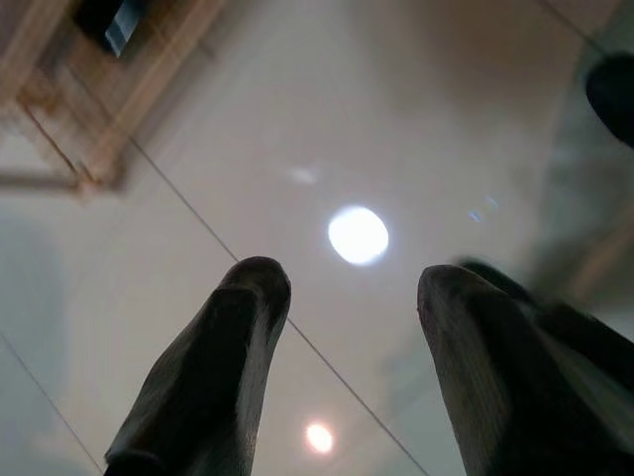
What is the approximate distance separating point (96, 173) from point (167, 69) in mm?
252

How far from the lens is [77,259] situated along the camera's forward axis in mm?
845

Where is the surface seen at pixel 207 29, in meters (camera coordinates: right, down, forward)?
(-0.177, -0.323, 0.620)

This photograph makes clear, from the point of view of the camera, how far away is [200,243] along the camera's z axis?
741 mm

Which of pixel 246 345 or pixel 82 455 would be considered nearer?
pixel 246 345

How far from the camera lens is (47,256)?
0.873 m

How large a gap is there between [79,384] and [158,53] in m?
0.718

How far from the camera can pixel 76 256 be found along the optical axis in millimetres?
844

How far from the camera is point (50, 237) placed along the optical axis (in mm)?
863

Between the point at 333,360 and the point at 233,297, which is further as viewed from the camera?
the point at 333,360

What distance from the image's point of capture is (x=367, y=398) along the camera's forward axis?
26.57 inches

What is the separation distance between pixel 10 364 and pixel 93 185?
524 mm

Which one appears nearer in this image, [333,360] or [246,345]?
[246,345]

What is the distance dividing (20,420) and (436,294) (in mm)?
1235

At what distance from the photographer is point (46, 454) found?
0.945 meters

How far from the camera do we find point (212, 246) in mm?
735

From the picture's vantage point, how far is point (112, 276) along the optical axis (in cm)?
81.9

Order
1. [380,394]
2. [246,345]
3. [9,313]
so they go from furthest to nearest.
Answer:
[9,313]
[380,394]
[246,345]

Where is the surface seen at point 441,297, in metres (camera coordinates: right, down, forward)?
(0.025, 0.012, 0.084)

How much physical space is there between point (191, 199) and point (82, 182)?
0.839ft

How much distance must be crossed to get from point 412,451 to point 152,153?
68.7 centimetres

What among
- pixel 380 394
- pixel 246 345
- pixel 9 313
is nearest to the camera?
pixel 246 345

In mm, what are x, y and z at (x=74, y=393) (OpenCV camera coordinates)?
(-549, 347, 887)
